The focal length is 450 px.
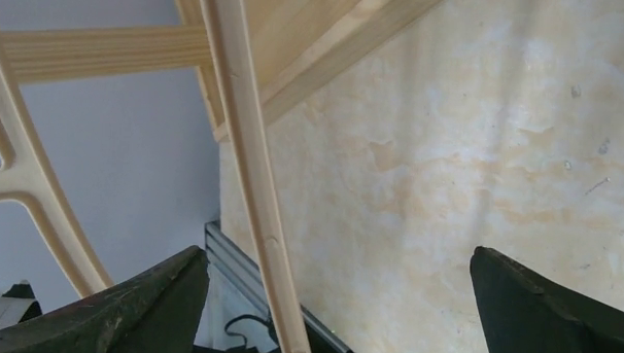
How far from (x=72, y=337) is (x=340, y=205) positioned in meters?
0.40

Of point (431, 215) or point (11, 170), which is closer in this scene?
point (11, 170)

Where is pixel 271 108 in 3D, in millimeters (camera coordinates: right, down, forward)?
(-41, -70, 472)

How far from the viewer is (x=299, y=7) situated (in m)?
0.46

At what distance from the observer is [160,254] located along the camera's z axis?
74.0 centimetres

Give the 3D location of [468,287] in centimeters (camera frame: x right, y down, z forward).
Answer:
(12.9, 9.2, 35.5)

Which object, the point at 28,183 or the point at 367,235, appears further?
the point at 367,235

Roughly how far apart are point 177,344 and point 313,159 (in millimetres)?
379

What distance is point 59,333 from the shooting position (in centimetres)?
8.0

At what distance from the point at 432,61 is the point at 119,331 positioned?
1.013ft

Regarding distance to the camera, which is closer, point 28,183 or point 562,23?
point 28,183

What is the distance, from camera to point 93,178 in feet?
2.08

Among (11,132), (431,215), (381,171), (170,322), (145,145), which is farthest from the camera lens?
(145,145)

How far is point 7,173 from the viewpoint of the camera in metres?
0.20

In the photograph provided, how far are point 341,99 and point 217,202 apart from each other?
380 millimetres

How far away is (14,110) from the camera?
7.45 inches

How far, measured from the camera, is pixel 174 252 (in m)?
0.76

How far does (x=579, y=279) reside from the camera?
0.28m

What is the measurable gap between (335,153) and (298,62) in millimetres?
105

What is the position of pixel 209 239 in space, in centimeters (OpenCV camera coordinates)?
(-17.1, 10.7, 76.8)

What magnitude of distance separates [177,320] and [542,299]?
0.09 metres

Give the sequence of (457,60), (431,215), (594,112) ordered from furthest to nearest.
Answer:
(431,215)
(457,60)
(594,112)

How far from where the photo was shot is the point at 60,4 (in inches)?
21.42
